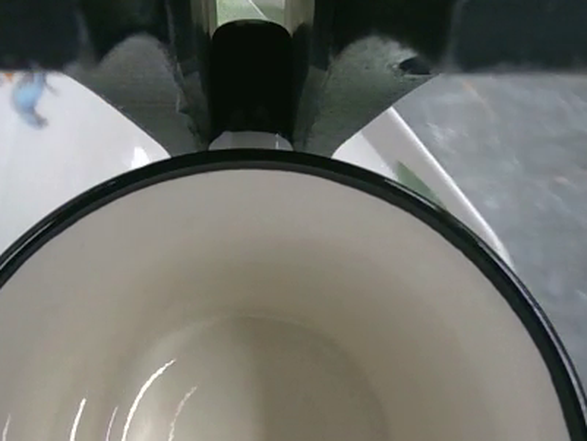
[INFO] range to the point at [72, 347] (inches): 4.0
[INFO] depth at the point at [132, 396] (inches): 4.4
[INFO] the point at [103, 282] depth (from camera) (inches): 3.9
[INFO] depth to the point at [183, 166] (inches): 3.6
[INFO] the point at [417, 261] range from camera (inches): 3.9
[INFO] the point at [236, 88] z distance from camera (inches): 4.3
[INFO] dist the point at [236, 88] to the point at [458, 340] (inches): 2.2
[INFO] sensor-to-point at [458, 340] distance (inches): 4.0
